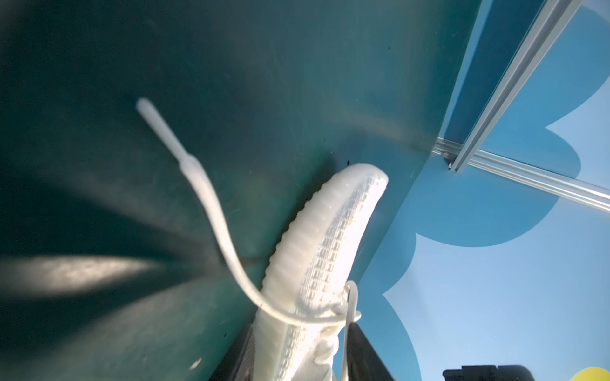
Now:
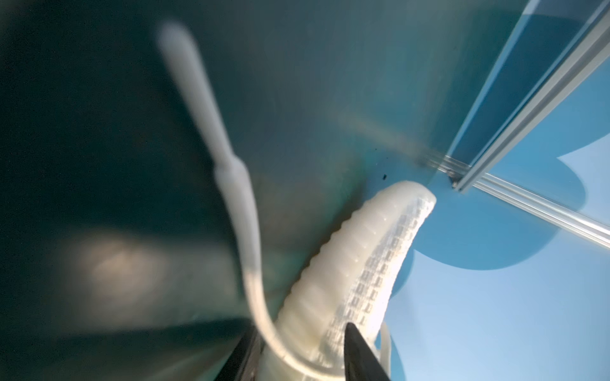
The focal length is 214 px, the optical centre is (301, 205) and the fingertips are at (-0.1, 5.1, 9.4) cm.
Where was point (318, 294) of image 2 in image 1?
[288, 260]
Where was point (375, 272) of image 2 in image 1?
[333, 238]
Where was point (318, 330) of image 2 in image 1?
[292, 289]
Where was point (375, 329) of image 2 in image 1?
[339, 285]
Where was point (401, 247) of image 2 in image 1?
[353, 217]
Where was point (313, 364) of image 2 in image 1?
[291, 314]
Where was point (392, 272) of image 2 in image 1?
[349, 238]
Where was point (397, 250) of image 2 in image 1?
[350, 219]
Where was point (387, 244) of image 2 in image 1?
[341, 215]
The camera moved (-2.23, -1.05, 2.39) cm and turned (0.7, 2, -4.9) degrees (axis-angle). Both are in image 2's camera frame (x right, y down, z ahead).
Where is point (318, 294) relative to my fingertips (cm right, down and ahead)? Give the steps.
In image 1: (288, 260)
Lens distortion: small
Corrected for the turn = (288, 260) rotated by (-0.7, -2, 4.9) degrees = (276, 261)
Shift in x = 276 - 318 = -42 px
Pixels from centre = 276 - 301 = -25 px
Depth = (focal length × move right - pixels from centre × move ahead) / shift = (214 × (-2.23) - (-25) × 2.39) / (-42) = (-477.22 - (-59.75)) / (-42) = -417.47 / (-42) = 9.9 cm
Right of the camera ≈ 0.8 cm
Down from the camera ≈ 3.9 cm
Offset = (right, down, depth) - fingertips = (0.8, 3.9, 9.9) - (-0.1, 5.1, 9.4) = (0.9, -1.2, 0.5) cm
Between the fingers? maybe
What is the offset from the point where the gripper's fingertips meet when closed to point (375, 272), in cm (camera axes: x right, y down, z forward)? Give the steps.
In image 1: (333, 238)
Lens distortion: small
Corrected for the turn = (333, 238) rotated by (-0.7, -2, 4.9) degrees = (322, 243)
Shift in x = 322 - 375 = -53 px
Pixels from centre = 322 - 301 = 21 px
Depth = (focal length × move right - pixels from centre × move ahead) / shift = (214 × (-2.23) - 21 × 2.39) / (-53) = (-477.22 - 50.19) / (-53) = -527.41 / (-53) = 10.0 cm
Right of the camera ≈ 3.4 cm
Down from the camera ≈ 2.9 cm
Offset = (right, down, depth) - fingertips = (3.4, 2.9, 10.0) - (-0.1, 5.1, 9.4) = (3.5, -2.2, 0.6) cm
Between the fingers? maybe
